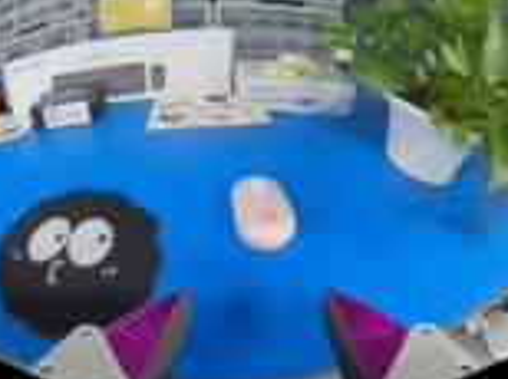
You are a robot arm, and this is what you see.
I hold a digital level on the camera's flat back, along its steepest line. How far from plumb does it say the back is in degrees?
39 deg

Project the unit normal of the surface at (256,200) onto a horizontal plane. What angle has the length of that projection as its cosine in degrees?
77 deg

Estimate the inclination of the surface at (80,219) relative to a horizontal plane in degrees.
0 deg

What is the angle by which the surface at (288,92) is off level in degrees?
90 deg

